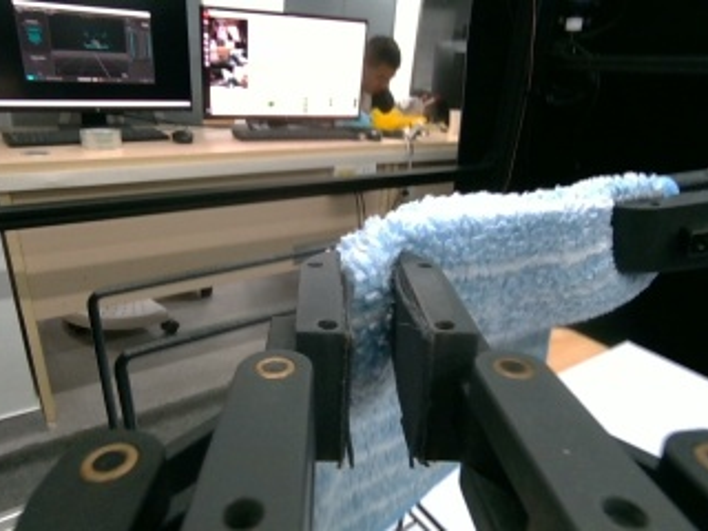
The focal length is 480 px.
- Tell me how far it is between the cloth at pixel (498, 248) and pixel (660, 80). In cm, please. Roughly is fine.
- About 150 cm.
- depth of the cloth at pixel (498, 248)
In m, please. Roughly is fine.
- About 0.12 m.
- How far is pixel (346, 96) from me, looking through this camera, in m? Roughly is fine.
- About 1.84 m.
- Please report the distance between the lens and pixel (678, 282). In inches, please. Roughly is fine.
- About 53 in.
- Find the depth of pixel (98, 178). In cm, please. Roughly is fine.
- About 112 cm.
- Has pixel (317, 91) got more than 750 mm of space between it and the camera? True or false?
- True.
